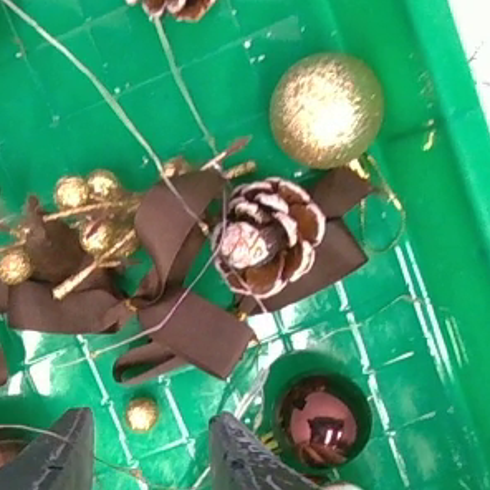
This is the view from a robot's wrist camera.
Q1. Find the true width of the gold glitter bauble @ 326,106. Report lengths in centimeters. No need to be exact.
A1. 4 centimeters

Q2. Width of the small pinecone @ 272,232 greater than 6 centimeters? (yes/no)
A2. no

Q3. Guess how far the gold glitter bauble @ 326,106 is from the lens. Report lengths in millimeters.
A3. 207 millimeters

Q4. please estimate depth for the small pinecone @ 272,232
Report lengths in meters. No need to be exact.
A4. 0.22 meters

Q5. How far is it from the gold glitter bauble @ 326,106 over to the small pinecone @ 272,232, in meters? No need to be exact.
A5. 0.04 meters

